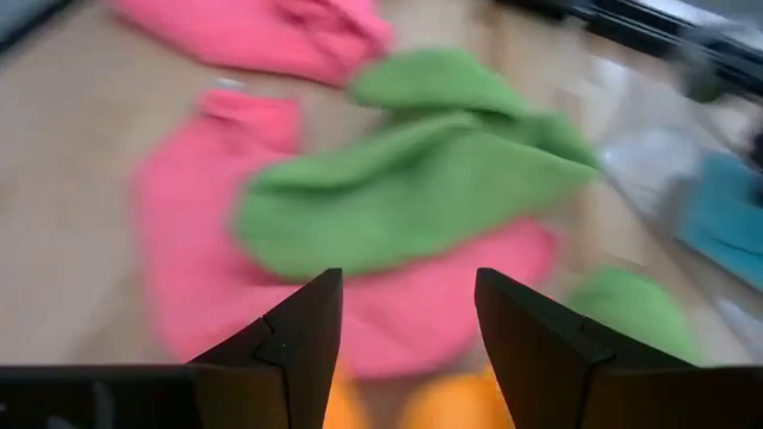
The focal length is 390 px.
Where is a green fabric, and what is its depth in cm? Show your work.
Location: (470, 161)
Edges: (236, 231), (524, 107)
Span in the image = √((524 - 236)² + (231 - 107)²) = 314 px
True span ≈ 18.3 cm
Depth = focal length × true span / span in the image = 390 × 18.3 / 314 = 22.7 cm
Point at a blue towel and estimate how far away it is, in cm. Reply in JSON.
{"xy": [721, 216], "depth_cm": 28.3}
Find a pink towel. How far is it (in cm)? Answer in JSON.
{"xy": [311, 39], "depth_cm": 30.4}
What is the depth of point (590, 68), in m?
0.41
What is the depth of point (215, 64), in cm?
29.2
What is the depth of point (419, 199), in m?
0.23
